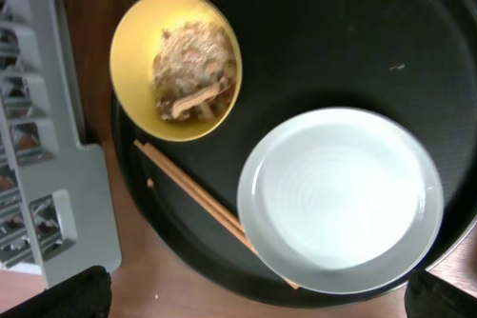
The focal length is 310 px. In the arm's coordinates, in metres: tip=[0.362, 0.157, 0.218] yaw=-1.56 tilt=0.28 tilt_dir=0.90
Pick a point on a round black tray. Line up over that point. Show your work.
Round black tray: at (395, 57)
Where the gripper would land: (306, 152)
Offset right in the picture ≈ 0.072 m
Offset up in the picture ≈ 0.086 m
Picture right, in the arm's axes = (cos(yaw), sin(yaw)) = (cos(-1.56), sin(-1.56)) = (0.011, -1.000)
Picture up, in the arm's axes = (-sin(yaw), cos(yaw)) = (1.000, 0.011)
Move = offset right * picture right + offset up * picture up = 0.072 * (0.011, -1.000) + 0.086 * (1.000, 0.011) = (0.087, -0.071) m
Goal = tip + move = (0.362, 0.157) + (0.087, -0.071) = (0.449, 0.086) m
Distance to move = sqrt(0.087^2 + (-0.071)^2) = 0.112 m
Already lined up (within 0.02 m)? 0.112 >= 0.02, so no
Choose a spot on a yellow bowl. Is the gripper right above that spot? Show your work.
Yellow bowl: at (154, 15)
Where the gripper would land: (306, 152)
Offset right in the picture ≈ -0.136 m
Offset up in the picture ≈ 0.120 m
Picture right, in the arm's axes = (cos(yaw), sin(yaw)) = (cos(-1.56), sin(-1.56)) = (0.011, -1.000)
Picture up, in the arm's axes = (-sin(yaw), cos(yaw)) = (1.000, 0.011)
Move = offset right * picture right + offset up * picture up = -0.136 * (0.011, -1.000) + 0.120 * (1.000, 0.011) = (0.119, 0.137) m
Goal = tip + move = (0.362, 0.157) + (0.119, 0.137) = (0.481, 0.294) m
Distance to move = sqrt(0.119^2 + 0.137^2) = 0.181 m
Lined up (within 0.02 m)? 0.181 >= 0.02, so no
